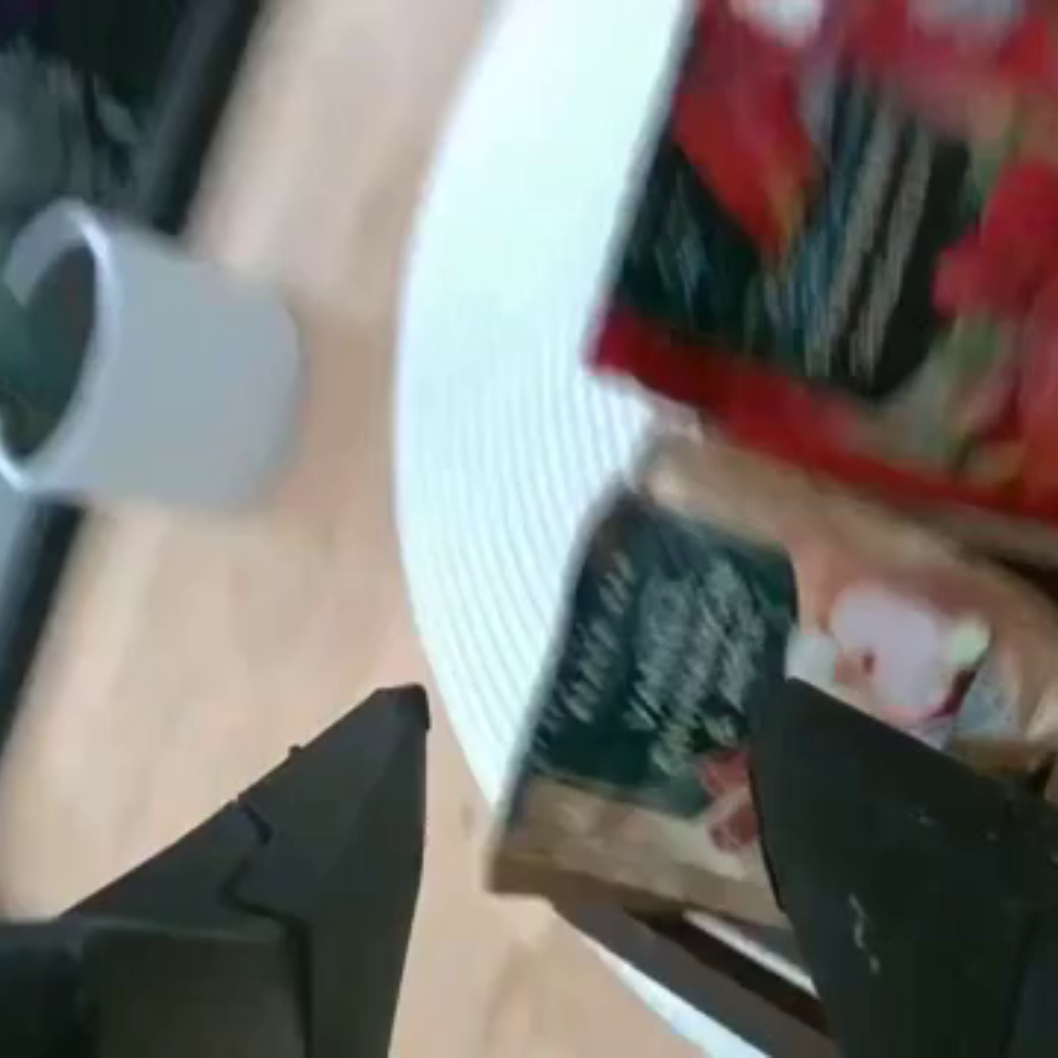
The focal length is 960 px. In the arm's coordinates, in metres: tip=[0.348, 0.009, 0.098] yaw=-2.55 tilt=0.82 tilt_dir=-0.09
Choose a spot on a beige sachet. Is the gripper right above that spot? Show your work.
Beige sachet: pixel (674, 706)
Where the gripper would land: (895, 686)
Offset right in the image ≈ -0.009 m
Offset up in the image ≈ -0.001 m
Image right, in the arm's axes = (cos(yaw), sin(yaw)) = (cos(-2.55), sin(-2.55)) = (-0.830, -0.558)
Image up, in the arm's axes = (-sin(yaw), cos(yaw)) = (0.558, -0.830)
Move = offset right × image right + offset up × image up = -0.009 × (-0.830, -0.558) + (-0.001) × (0.558, -0.830) = (0.007, 0.006) m
New position = tip + move = (0.348, 0.009) + (0.007, 0.006) = (0.355, 0.015) m
Distance to move = √(0.007² + 0.006²) = 0.009 m
Lined up (within 0.02 m)? 0.009 < 0.02, so yes
